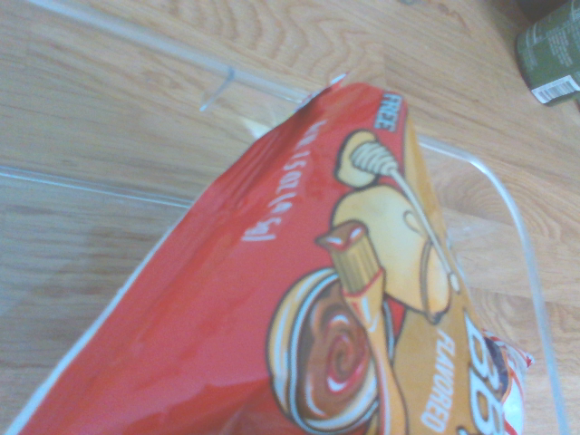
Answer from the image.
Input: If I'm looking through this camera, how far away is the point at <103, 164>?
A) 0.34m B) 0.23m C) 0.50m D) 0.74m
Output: B) 0.23m
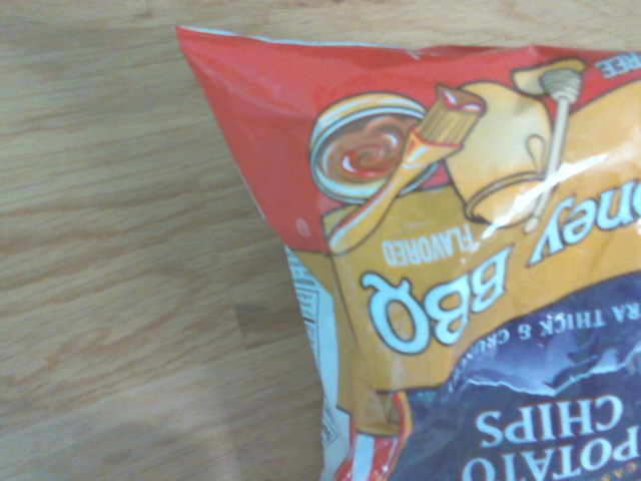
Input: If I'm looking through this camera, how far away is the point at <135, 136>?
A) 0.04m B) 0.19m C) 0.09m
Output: B) 0.19m
